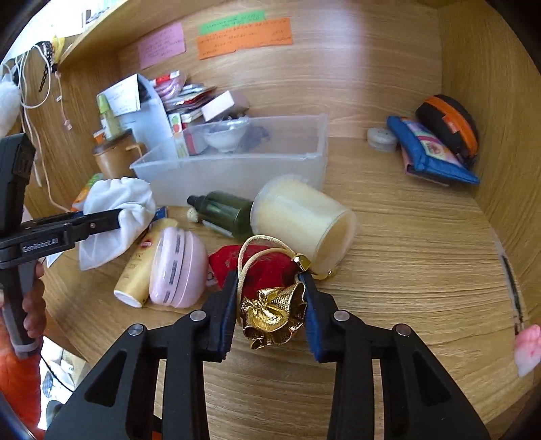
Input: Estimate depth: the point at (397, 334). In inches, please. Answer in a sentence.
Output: The range from the camera to the point at (397, 334) is 2.4 inches.
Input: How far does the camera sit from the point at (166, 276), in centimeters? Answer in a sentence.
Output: The z-distance from the camera to the point at (166, 276) is 12.8 centimeters.
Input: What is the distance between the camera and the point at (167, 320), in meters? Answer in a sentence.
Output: The point at (167, 320) is at a depth of 0.151 meters.
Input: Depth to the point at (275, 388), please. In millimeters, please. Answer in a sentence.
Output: The point at (275, 388) lies at roughly 107 millimeters from the camera.
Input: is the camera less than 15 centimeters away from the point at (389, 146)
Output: no
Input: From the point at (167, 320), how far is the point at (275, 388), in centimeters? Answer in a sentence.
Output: From the point at (167, 320) to the point at (275, 388) it is 10.4 centimeters.
